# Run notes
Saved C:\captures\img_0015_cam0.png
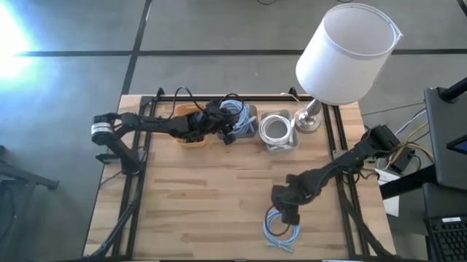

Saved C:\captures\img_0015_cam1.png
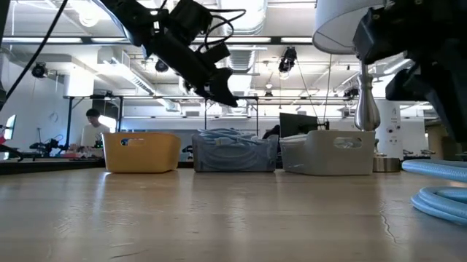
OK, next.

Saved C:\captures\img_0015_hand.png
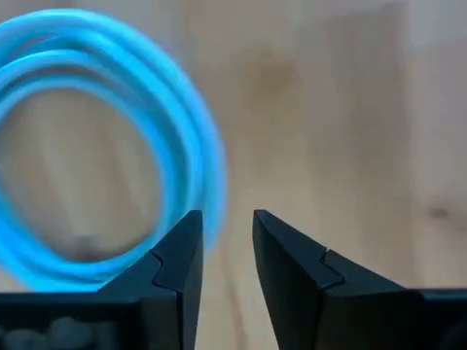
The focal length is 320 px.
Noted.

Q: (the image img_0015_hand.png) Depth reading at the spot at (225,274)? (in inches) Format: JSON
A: {"result_in": 6.8}
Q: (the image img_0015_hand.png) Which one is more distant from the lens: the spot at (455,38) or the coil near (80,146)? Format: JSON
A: {"result": "coil near (80,146)"}
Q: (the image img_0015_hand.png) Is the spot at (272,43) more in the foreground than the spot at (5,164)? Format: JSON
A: {"result": true}
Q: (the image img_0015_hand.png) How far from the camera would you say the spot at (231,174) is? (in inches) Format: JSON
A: {"result_in": 6.2}
